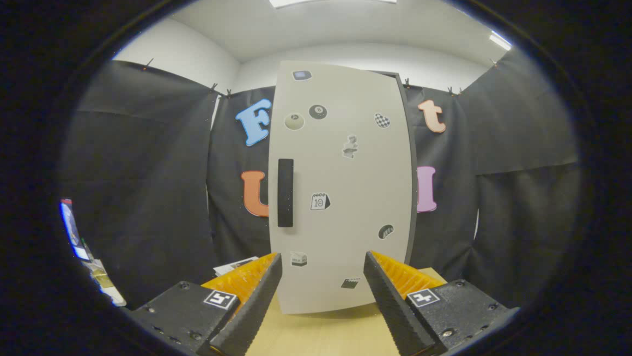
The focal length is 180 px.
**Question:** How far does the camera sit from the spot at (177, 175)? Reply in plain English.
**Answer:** Approximately 79.8 cm.

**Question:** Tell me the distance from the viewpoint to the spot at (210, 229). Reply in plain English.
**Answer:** Roughly 96.7 cm from the viewpoint.

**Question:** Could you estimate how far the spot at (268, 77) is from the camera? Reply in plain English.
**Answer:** The spot at (268, 77) sits about 145.2 cm away.

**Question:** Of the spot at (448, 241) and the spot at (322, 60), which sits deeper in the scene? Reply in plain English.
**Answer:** The spot at (322, 60) is farther.

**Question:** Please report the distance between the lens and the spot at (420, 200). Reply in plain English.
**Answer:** It's about 86.5 cm away.

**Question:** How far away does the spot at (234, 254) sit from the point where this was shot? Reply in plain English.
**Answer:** Maybe 95.3 cm.

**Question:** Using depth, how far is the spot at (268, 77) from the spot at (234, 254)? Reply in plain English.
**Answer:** approx 182.0 cm

